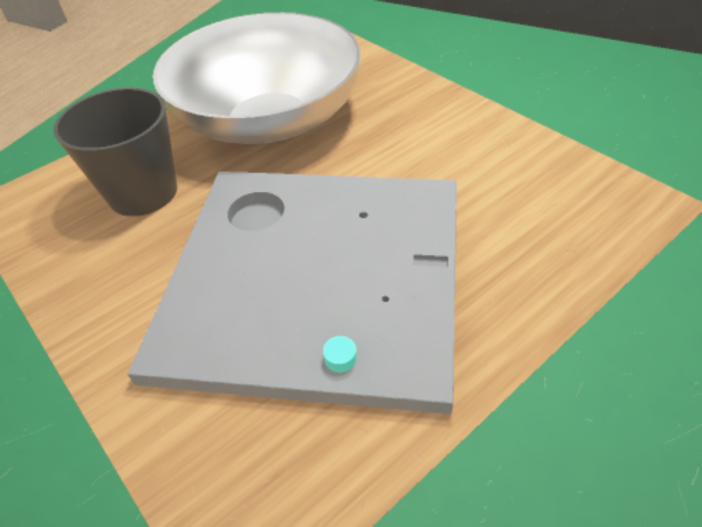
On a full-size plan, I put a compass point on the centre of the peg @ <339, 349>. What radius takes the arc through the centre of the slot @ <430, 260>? About 4 inches
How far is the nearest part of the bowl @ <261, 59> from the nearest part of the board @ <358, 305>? About 1 inch
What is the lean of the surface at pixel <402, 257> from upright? About 90°
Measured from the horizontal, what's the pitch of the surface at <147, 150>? About 81°
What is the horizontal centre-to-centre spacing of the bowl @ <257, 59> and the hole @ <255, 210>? About 6 inches
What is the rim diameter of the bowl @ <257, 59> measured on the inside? About 7 inches
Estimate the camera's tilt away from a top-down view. About 42°
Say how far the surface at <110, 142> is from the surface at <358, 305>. About 11 inches
